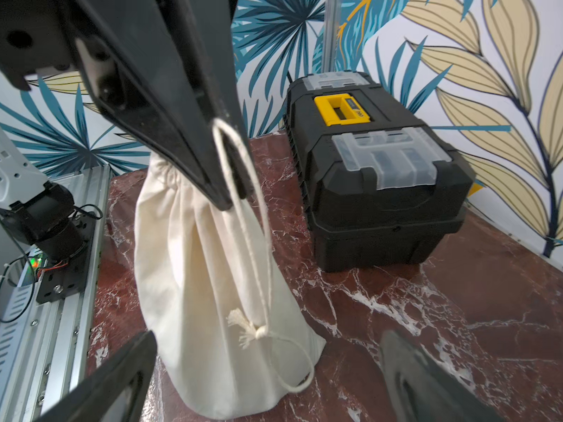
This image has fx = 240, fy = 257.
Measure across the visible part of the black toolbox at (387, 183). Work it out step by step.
Actual size ≈ 38.9 cm
Edges: (362, 72), (405, 262)
Apparent size = √((405 − 362)² + (262 − 72)²) = 195 px
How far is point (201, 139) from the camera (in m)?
0.08
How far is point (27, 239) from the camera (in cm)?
37.8
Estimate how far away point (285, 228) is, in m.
0.48
